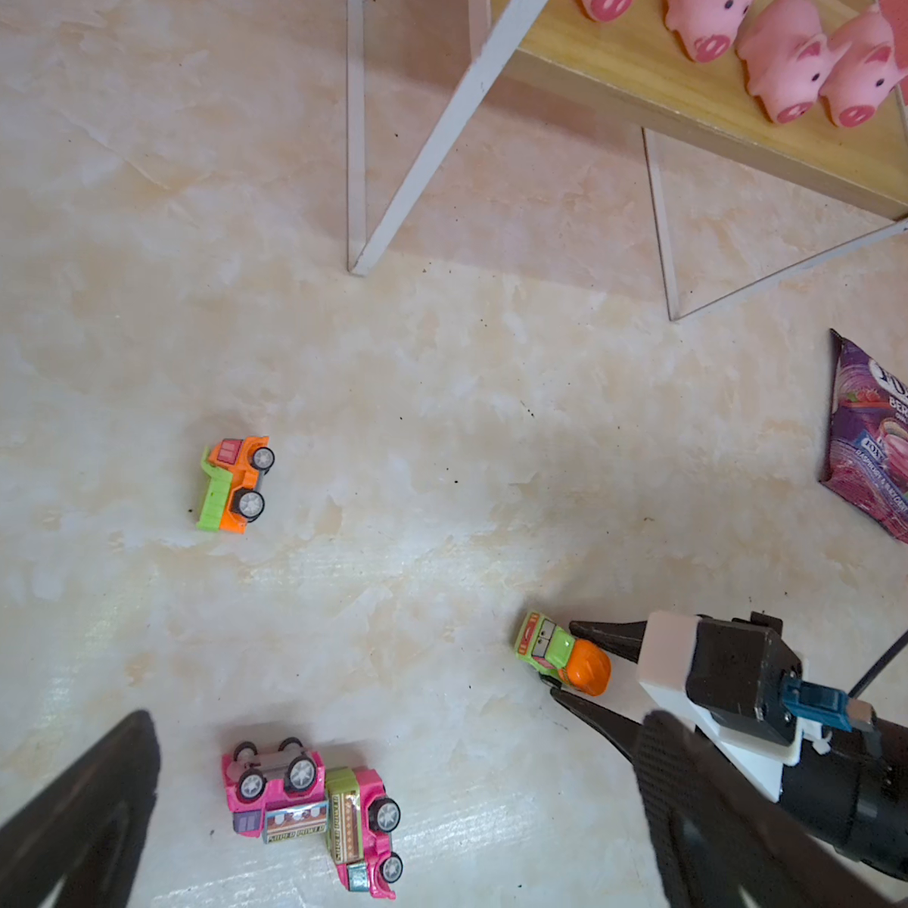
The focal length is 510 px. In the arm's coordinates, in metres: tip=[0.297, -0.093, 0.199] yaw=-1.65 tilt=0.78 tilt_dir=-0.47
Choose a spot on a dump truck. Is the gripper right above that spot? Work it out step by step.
Dump truck: pixel (236, 483)
Going straight down, the gripper lands at: (265, 636)
Offset right in the picture ≈ -0.022 m
Offset up in the picture ≈ 0.071 m
Picture right, in the arm's axes = (cos(yaw), sin(yaw)) = (cos(-1.65), sin(-1.65)) = (-0.079, -0.997)
Picture up, in the arm's axes = (-sin(yaw), cos(yaw)) = (0.997, -0.079)
Move = offset right × picture right + offset up × picture up = -0.022 × (-0.079, -0.997) + 0.071 × (0.997, -0.079) = (0.073, 0.016) m
Target = tip + move = (0.297, -0.093) + (0.073, 0.016) = (0.370, -0.077) m
Distance to move = √(0.073² + 0.016²) = 0.075 m
Lined up (within 0.02 m)? 0.075 ≥ 0.02, so no
